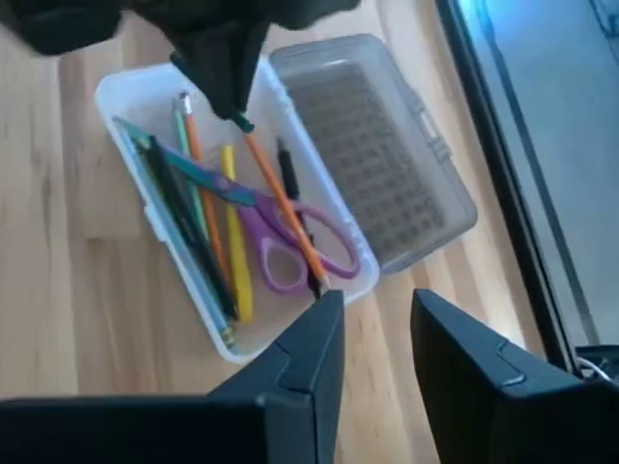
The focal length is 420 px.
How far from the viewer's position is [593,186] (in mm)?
1987

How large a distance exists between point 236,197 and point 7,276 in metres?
0.149

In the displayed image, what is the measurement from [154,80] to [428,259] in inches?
10.87

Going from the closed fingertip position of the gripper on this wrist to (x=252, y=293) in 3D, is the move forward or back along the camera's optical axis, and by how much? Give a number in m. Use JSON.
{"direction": "forward", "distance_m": 0.205}

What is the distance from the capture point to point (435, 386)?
0.081 m

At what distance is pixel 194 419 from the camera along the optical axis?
3.6 cm

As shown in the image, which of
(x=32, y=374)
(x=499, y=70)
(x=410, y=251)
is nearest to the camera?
(x=32, y=374)

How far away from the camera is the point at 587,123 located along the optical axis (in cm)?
212.7

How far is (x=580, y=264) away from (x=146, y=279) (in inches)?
78.52

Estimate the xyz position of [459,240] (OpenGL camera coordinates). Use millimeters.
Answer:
(152, -8, -413)

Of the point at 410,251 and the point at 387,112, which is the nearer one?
the point at 410,251

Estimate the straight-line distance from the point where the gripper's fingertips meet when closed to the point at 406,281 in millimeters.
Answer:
276

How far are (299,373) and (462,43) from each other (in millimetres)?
522

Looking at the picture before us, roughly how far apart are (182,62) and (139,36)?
16.7 cm

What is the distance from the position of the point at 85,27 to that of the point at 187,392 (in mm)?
222

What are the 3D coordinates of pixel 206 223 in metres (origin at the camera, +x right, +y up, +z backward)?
(-0.075, 0.006, -0.313)

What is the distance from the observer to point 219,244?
0.311 m

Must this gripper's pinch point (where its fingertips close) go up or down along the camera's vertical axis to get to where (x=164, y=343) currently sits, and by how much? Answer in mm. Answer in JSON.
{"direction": "down", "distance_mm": 56}

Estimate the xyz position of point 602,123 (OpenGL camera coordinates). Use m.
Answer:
(1.617, 0.602, -2.184)

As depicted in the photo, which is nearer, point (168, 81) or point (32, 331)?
point (32, 331)

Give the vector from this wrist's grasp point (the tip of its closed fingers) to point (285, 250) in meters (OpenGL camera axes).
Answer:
(-0.035, 0.004, -0.213)

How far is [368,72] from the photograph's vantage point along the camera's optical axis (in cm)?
42.8

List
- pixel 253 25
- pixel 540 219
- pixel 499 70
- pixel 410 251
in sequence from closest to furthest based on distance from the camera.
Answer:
pixel 253 25
pixel 410 251
pixel 540 219
pixel 499 70

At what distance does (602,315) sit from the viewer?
68.56 inches

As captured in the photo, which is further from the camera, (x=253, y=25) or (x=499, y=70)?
(x=499, y=70)

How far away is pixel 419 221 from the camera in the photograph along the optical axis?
0.393 m

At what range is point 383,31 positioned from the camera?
0.461m
